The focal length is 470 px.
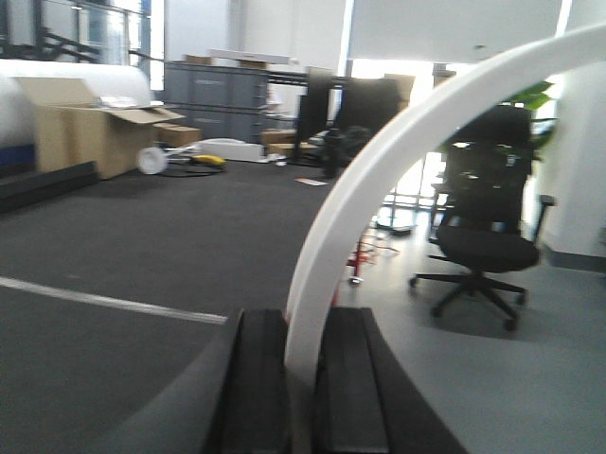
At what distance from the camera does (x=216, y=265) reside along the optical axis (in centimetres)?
103.4

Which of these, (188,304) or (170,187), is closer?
(188,304)

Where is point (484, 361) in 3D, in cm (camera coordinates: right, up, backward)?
(79.0, -64.4, -194.1)

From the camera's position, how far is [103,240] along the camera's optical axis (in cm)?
111.4

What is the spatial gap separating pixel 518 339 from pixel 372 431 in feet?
7.79

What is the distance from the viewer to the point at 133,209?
1.35 m

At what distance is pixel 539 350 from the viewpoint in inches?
81.22

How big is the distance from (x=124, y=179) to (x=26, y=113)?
446 mm

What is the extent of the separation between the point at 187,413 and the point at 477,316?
248.1 centimetres

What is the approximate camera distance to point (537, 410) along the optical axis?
66.13 inches

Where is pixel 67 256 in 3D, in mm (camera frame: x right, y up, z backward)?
(-489, -111, -1024)

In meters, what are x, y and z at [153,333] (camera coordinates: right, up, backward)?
(-0.223, -0.206, -0.756)

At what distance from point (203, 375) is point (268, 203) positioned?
144.5 cm

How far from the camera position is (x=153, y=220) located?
50.79 inches

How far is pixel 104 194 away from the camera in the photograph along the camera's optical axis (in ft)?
4.94

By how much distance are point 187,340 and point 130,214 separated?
26.21 inches

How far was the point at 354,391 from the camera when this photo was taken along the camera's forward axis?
0.275ft

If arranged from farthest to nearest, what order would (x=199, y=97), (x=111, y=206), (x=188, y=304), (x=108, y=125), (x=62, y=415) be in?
(x=199, y=97) > (x=108, y=125) > (x=111, y=206) > (x=188, y=304) > (x=62, y=415)

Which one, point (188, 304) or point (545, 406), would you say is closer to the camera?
point (188, 304)

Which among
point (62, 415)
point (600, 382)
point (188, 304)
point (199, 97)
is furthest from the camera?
point (199, 97)

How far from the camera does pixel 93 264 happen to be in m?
0.99

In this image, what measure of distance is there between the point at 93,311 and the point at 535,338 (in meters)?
2.04

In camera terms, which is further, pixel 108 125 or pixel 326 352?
pixel 108 125
